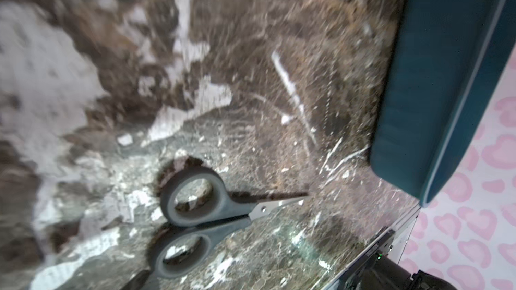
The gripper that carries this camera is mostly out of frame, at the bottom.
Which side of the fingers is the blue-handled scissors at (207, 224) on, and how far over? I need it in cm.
3.1 cm left to line up with the blue-handled scissors.

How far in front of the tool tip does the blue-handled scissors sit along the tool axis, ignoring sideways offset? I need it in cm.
Approx. 4.4 cm.

